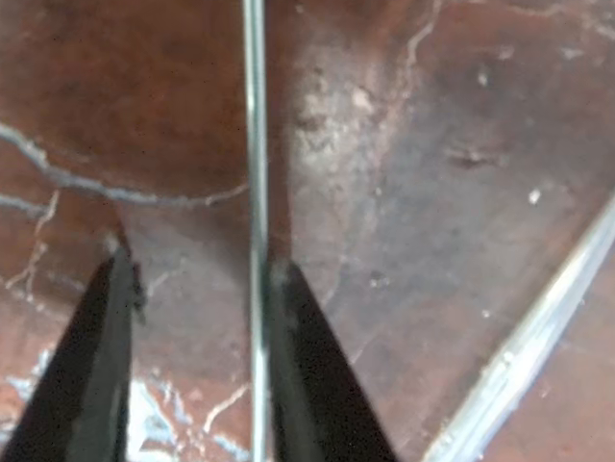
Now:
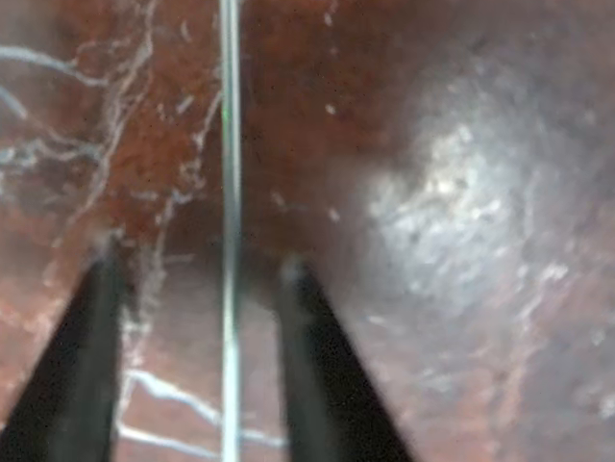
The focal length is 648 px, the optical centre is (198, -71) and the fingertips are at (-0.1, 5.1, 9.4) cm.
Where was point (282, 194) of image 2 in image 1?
out of view
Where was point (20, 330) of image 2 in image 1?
out of view
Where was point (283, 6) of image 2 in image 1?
out of view
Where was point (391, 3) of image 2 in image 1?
out of view
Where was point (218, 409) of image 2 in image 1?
[46, 149]
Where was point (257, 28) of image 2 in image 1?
out of view
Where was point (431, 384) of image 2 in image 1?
[303, 129]
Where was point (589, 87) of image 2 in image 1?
out of view
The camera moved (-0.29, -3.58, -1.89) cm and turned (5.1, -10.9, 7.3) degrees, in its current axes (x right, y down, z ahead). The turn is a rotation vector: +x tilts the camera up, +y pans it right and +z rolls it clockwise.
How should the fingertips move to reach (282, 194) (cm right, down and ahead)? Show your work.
Same point in image 1: out of view, so can't triangulate
Depth by eye ≈ 9.2 cm
Right of the camera ≈ 1.2 cm
Down from the camera ≈ 3.5 cm
Offset = (right, down, depth) - fingertips = (1.2, 3.5, 9.2) - (-0.1, 5.1, 9.4) = (1.3, -1.6, -0.2) cm
Between the fingers? maybe
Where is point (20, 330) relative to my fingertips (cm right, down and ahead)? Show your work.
Same point in image 1: out of view, so can't triangulate
Depth by eye ≈ 10.3 cm
Right of the camera ≈ -2.8 cm
Down from the camera ≈ 6.0 cm
Offset = (right, down, depth) - fingertips = (-2.8, 6.0, 10.3) - (-0.1, 5.1, 9.4) = (-2.7, 0.9, 0.9) cm
Between the fingers? maybe
